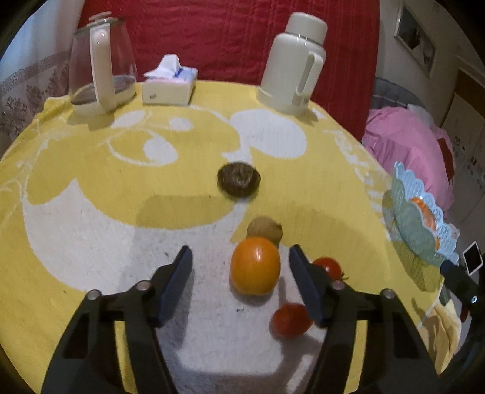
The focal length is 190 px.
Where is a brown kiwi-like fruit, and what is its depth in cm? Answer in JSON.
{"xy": [264, 231], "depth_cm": 14.3}
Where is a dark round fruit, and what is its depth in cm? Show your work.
Location: (239, 181)
Edges: (221, 166), (255, 192)
Size in pixels = sqrt((255 - 221)^2 + (192 - 166)^2) = 43 px
Actual size ≈ 4.2 cm
Distance from the camera = focal length * actual size / size in pixels = 190 * 4.2 / 43 = 18.6 cm
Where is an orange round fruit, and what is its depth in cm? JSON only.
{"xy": [255, 266], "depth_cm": 11.1}
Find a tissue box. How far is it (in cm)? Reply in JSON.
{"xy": [170, 85], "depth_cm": 26.8}
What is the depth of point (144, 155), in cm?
19.6
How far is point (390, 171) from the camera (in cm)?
89.0
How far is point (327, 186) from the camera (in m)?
0.232
